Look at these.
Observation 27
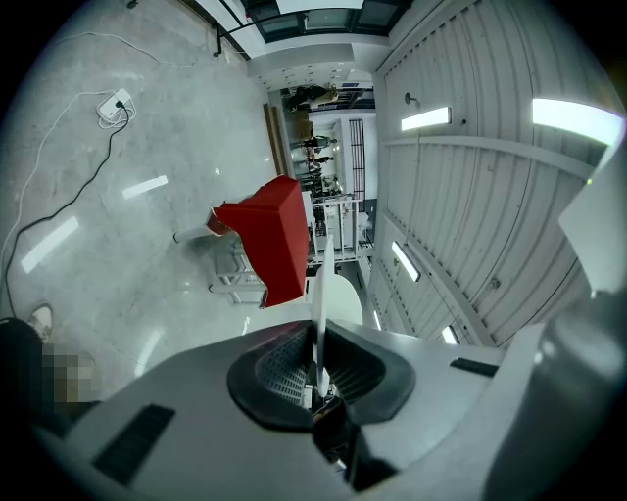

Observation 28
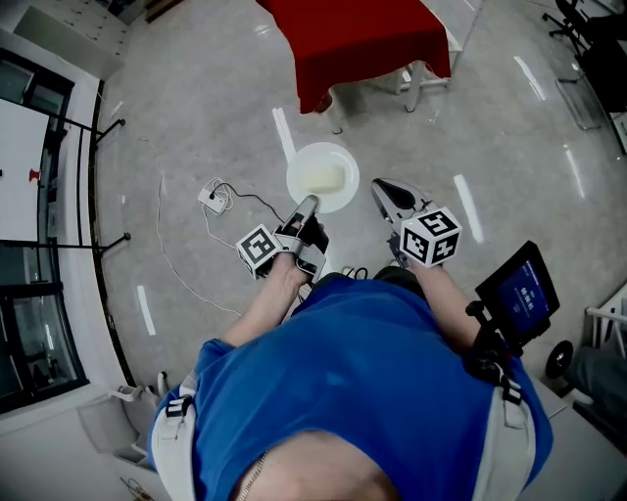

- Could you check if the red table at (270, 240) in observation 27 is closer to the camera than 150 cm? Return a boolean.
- True
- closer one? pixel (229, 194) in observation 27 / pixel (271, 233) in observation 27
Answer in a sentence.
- Looking at pixel (229, 194) in observation 27 and pixel (271, 233) in observation 27, the camera sits closer to pixel (271, 233) in observation 27.
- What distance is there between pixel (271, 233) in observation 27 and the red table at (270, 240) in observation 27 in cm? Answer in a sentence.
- Going straight from pixel (271, 233) in observation 27 to the red table at (270, 240) in observation 27 covers 2.8 cm.
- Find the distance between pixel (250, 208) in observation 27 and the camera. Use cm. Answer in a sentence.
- From the lens, pixel (250, 208) in observation 27 is about 54.4 cm away.
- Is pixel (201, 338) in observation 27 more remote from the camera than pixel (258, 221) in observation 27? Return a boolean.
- True
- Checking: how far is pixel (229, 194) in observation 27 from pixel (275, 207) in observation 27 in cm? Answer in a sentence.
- Taking depth into account, pixel (229, 194) in observation 27 and pixel (275, 207) in observation 27 are 102.6 cm apart.
